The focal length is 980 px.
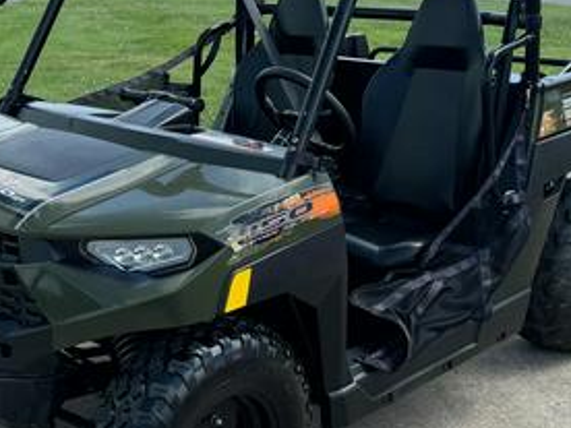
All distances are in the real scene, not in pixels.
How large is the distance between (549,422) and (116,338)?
172 cm

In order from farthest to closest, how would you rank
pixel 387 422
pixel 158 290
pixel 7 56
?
pixel 7 56 > pixel 387 422 > pixel 158 290

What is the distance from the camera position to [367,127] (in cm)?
391

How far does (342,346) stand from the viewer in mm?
2943

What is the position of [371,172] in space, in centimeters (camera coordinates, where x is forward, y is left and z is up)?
(391, -34, 17)

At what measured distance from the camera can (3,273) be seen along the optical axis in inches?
98.9

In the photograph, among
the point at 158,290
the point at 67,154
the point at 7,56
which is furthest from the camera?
the point at 7,56

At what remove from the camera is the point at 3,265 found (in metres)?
2.51

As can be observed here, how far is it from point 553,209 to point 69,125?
6.20ft

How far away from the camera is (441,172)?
3692 millimetres

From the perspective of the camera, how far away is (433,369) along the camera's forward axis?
10.7 ft

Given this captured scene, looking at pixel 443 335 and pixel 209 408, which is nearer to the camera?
pixel 209 408

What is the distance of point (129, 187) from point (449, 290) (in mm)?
1228

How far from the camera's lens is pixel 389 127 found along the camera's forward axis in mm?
3820

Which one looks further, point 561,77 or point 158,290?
point 561,77

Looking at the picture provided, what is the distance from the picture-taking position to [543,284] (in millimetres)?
3896

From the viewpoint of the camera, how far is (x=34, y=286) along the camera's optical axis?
2464 millimetres

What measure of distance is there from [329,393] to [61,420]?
87 cm

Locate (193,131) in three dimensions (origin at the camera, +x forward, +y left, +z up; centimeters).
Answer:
(307, 29, 26)

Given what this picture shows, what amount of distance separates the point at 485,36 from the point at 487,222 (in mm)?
721

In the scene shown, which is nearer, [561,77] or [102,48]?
[561,77]

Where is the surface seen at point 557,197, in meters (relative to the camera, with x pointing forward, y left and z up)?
(3.84, -1.07, 0.07)

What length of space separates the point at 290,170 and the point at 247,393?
0.62 m
